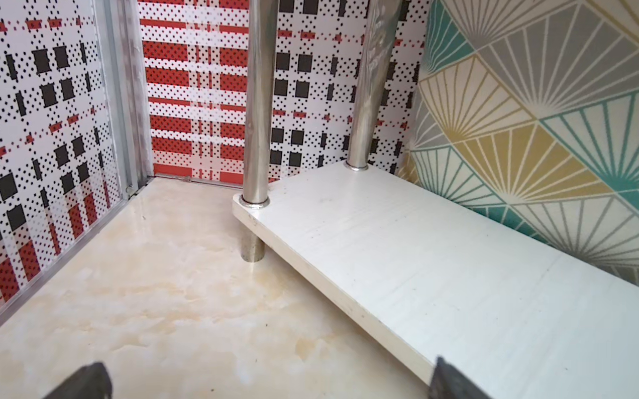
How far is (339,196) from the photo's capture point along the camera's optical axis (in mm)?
371

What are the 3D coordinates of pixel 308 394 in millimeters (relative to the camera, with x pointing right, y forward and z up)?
(-10, 249, -132)

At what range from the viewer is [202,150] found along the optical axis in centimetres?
52.4

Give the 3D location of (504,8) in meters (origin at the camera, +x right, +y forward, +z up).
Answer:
(0.147, 0.302, 0.147)

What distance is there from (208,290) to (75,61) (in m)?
0.310

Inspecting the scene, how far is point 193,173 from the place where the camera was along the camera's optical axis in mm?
539

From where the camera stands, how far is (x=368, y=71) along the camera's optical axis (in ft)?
1.255

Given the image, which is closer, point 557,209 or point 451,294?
point 451,294

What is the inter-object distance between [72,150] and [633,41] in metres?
0.534

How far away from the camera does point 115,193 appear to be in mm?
488

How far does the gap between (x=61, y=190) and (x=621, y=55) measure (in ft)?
1.765

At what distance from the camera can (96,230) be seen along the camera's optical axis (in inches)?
17.05

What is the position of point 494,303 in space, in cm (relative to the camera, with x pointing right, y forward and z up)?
(12.0, 26.6, -6.9)

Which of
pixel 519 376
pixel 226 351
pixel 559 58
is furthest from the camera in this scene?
pixel 559 58

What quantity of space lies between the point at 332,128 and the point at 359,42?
0.115 meters

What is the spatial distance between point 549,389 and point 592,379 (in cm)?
3.1

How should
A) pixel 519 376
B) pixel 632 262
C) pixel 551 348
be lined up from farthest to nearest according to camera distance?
pixel 632 262, pixel 551 348, pixel 519 376

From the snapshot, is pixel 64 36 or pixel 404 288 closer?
pixel 404 288

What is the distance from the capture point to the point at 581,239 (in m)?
0.337

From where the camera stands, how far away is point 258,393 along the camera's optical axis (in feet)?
0.791

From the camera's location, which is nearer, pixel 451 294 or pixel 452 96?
pixel 451 294

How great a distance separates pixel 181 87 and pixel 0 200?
0.270 meters

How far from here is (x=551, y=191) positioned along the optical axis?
1.075 ft
